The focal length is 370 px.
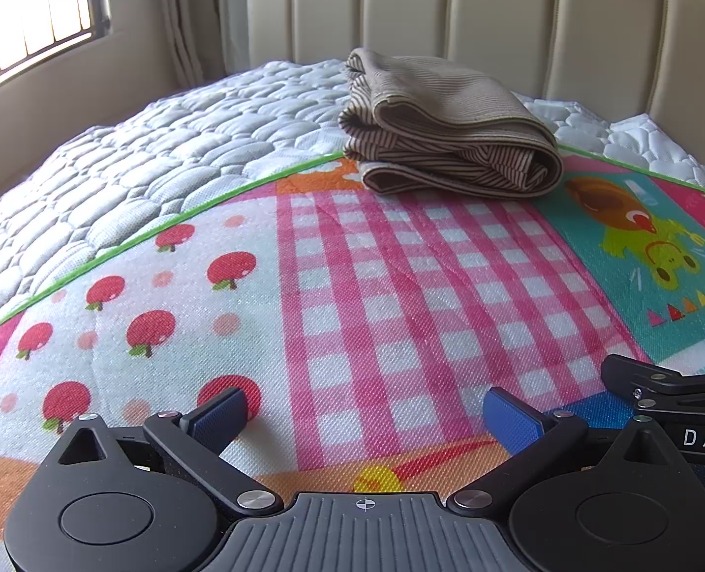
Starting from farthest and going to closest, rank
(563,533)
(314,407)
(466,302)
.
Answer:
1. (466,302)
2. (314,407)
3. (563,533)

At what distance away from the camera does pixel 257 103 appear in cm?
47.7

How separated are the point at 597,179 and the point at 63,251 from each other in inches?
19.15

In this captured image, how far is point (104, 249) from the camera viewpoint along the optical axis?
24.2cm

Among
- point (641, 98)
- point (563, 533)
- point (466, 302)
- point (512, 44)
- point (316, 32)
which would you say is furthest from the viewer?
point (316, 32)

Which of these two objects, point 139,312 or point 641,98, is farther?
point 641,98

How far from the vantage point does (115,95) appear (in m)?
1.114

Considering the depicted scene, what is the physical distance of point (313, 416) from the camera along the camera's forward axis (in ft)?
0.468

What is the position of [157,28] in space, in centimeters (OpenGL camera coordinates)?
(-82.7, 109.4, -110.4)

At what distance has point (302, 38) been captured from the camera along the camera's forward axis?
69.4 cm

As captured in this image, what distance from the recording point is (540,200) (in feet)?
0.843

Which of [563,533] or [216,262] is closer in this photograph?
[563,533]

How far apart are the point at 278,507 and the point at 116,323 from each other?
16.8 centimetres

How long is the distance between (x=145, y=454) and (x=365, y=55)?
348 millimetres

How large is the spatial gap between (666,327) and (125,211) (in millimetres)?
417

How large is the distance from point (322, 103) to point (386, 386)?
412mm

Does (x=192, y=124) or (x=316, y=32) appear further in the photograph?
(x=316, y=32)

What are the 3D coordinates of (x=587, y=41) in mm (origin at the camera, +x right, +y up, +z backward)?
(367, 397, -398)

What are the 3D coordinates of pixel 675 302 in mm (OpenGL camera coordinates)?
(217, -8, -178)

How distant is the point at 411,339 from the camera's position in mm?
167

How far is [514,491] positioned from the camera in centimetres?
6.0

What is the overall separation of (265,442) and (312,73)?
0.683 meters

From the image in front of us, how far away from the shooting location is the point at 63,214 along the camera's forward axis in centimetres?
30.3
